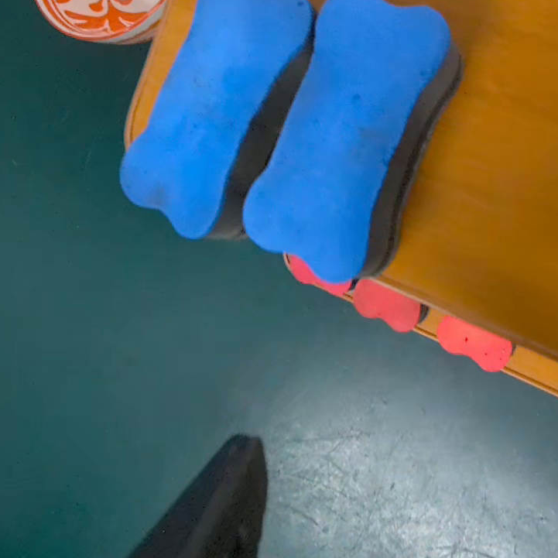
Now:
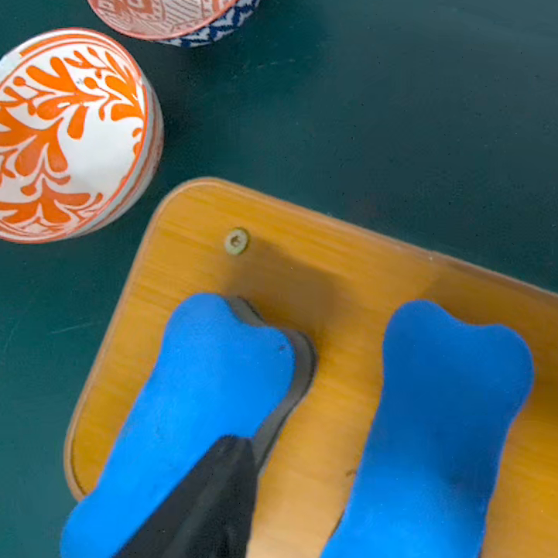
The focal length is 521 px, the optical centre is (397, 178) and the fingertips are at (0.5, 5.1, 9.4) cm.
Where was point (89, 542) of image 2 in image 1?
[141, 171]
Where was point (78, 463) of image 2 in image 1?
[135, 122]
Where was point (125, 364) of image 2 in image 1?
[170, 38]
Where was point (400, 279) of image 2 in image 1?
out of view
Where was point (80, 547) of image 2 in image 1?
[134, 175]
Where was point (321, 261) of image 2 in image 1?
out of view
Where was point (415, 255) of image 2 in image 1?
out of view
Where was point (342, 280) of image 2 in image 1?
out of view
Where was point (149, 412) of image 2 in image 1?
[187, 65]
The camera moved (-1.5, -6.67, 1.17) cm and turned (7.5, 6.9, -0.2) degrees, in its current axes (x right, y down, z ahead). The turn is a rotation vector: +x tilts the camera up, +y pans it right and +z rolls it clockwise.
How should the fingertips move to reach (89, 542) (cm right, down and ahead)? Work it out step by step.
Match in image 1: (141, 171)
Lens distortion: small
With the camera's turn undone = (141, 171) rotated by (-7.5, -6.9, 0.2) degrees = (55, 240)
Shift in y = 240 − 542 = -302 px
Pixels from centre = 240 − 178 = 62 px
Depth = (focal length × move down − pixels from centre × move ahead) ÷ shift = (521 × (-6.67) − 62 × 1.17) ÷ (-302) = (-3475.07 − 72.54) ÷ (-302) = -3547.61 ÷ (-302) = 11.7 cm
Right of the camera ≈ -6.9 cm
Down from the camera ≈ 7.6 cm
From the fingertips = (right, down, depth) − fingertips = (-6.9, 7.6, 11.7) − (0.5, 5.1, 9.4) = (-7.4, 2.5, 2.3) cm
Would closing now pinch that exact spot? no
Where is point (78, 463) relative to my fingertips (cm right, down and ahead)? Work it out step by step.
Match in image 1: (135, 122)
Lens distortion: small, but non-square pixels can throw off triangulation
Depth by eye ≈ 15.3 cm
Right of the camera ≈ -9.4 cm
Down from the camera ≈ 7.8 cm
From the fingertips = (right, down, depth) − fingertips = (-9.4, 7.8, 15.3) − (0.5, 5.1, 9.4) = (-9.9, 2.7, 5.9) cm
Would closing now pinch that exact spot? no
